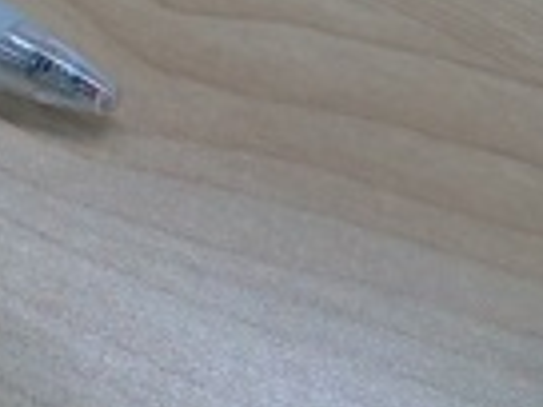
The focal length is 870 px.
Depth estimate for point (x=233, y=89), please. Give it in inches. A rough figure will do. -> 5 inches
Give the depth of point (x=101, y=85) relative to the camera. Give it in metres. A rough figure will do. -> 0.12 metres
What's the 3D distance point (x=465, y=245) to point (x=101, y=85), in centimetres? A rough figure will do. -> 5 centimetres
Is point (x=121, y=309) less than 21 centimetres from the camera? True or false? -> true
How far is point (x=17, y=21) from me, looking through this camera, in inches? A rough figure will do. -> 5 inches
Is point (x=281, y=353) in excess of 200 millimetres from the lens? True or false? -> false
